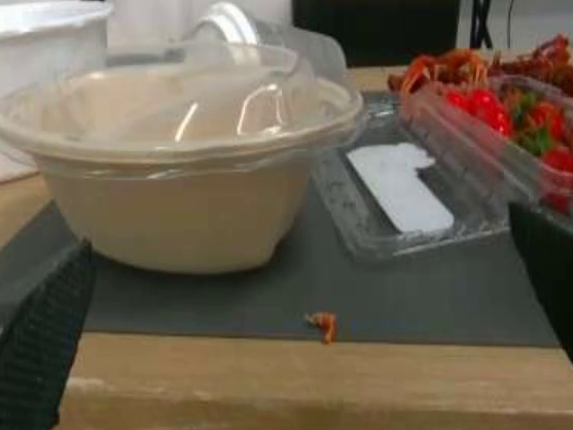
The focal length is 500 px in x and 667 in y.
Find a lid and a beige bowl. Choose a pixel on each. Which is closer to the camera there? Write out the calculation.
Lid: pixel (207, 119), depth ≈ 22.4 cm
Beige bowl: pixel (173, 166), depth ≈ 20.2 cm
Depths: 20.2 < 22.4
Answer: beige bowl
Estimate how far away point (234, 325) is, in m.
0.23
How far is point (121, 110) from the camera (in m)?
0.32
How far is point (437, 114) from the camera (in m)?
0.38
